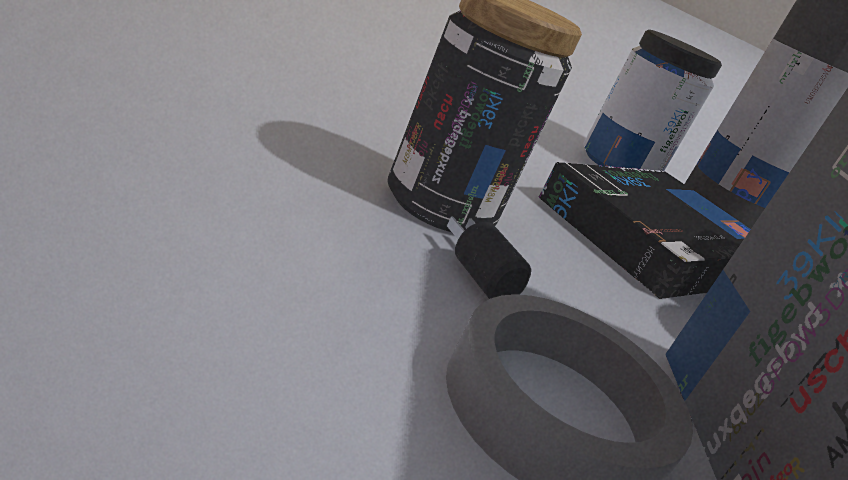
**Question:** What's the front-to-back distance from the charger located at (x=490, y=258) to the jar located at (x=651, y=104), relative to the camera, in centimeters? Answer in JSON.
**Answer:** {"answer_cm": 24.5}

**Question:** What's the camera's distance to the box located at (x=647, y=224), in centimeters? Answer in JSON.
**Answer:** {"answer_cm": 44.5}

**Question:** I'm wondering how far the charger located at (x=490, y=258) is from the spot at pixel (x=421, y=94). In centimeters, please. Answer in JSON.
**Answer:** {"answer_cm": 10.7}

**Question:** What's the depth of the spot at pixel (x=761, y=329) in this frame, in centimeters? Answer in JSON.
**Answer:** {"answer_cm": 29.7}

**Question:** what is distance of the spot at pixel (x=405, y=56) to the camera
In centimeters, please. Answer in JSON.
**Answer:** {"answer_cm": 71.4}

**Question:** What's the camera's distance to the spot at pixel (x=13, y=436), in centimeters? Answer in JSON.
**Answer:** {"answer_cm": 19.2}

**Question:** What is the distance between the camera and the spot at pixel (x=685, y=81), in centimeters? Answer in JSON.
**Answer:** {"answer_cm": 57.5}

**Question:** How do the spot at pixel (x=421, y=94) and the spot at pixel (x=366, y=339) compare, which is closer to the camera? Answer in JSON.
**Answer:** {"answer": "spot at pixel (x=366, y=339)"}

